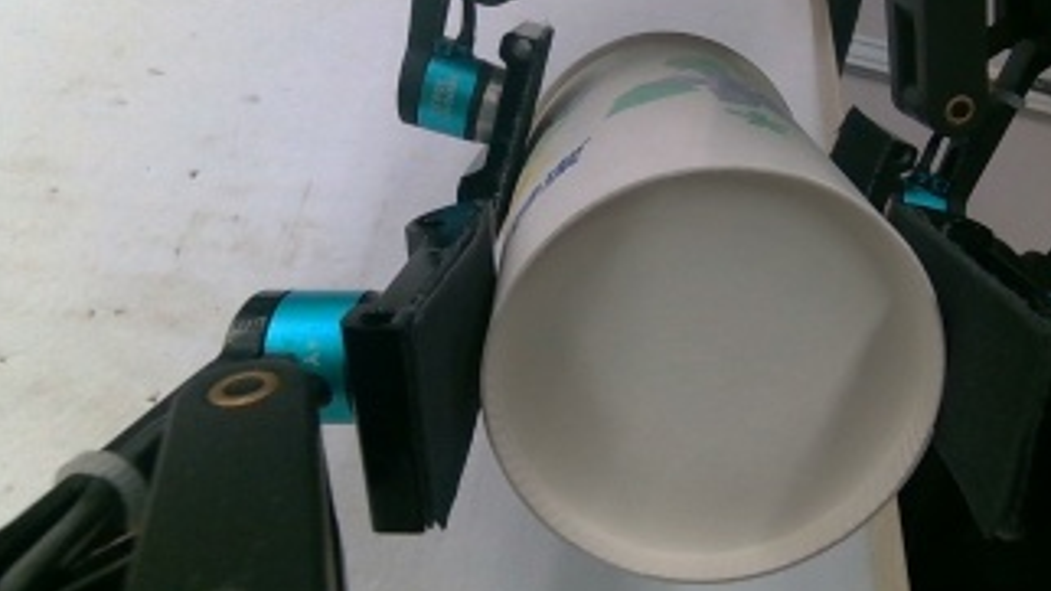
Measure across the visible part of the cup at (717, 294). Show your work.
True span ≈ 4.9 cm
Endpoints: (508, 471), (847, 185)
Apparent span = sqrt((847 - 508)^2 + (471 - 185)^2) = 444 px
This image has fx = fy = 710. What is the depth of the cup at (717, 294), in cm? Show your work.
Depth = focal length * true span / apparent span = 710 * 4.9 / 444 = 7.8 cm
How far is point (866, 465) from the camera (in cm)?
8.3
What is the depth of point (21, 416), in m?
0.166
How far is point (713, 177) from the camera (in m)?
0.073
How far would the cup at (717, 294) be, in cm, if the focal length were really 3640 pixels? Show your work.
Depth = focal length * true span / apparent span = 3640 * 4.9 / 444 = 40.2 cm
